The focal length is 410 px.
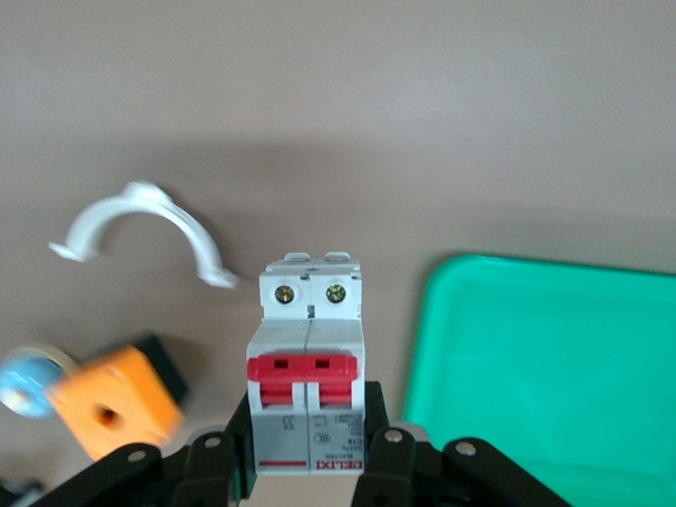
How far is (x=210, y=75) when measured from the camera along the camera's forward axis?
0.317 m

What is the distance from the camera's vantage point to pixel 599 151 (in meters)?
0.324

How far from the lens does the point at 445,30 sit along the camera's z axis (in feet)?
0.990

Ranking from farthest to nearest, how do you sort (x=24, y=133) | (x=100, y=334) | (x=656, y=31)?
(x=100, y=334) > (x=24, y=133) > (x=656, y=31)

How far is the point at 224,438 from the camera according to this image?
117 mm

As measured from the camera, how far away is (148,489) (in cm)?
10.3

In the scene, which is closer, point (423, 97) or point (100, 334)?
point (423, 97)

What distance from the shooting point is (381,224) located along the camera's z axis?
34.9 centimetres

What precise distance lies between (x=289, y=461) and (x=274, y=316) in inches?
1.91

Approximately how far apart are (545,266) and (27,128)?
17.34 inches

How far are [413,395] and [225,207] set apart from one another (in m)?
0.235

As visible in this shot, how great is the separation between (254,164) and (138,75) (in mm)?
111

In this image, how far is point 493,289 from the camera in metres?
0.362

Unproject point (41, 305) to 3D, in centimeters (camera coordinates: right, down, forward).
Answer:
(-28.3, 4.8, 38.3)

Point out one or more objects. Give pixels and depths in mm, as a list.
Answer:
- breaker (310, 364): 128 mm
- green tray (549, 370): 385 mm

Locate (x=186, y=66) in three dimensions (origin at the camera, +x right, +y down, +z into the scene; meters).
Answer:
(-0.120, -0.147, 0.315)

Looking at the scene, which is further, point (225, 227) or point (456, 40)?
point (225, 227)

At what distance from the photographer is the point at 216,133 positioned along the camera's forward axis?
330 millimetres
